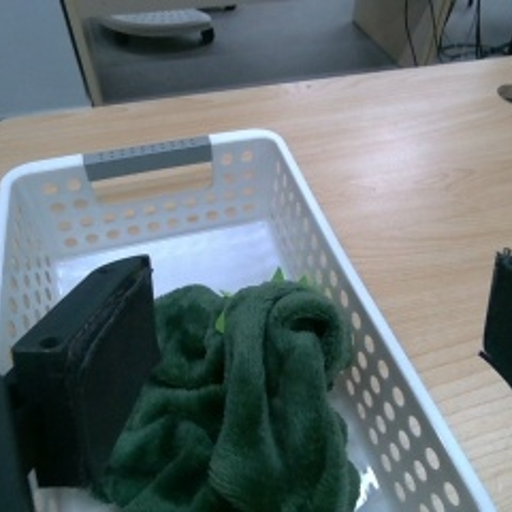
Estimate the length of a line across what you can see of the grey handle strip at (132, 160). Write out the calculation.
True span ≈ 7.8 cm
Edge pixels: (86, 168), (211, 147)
Apparent span = sqrt((211 - 86)^2 + (168 - 147)^2) = 127 px
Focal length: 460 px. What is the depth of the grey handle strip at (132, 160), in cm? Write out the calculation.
Depth = focal length * true span / apparent span = 460 * 7.8 / 127 = 28.3 cm
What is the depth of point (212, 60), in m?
1.688
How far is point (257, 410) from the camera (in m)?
0.167
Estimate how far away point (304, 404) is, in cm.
16.4
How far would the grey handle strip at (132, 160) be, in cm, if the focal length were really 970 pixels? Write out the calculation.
Depth = focal length * true span / apparent span = 970 * 7.8 / 127 = 59.6 cm
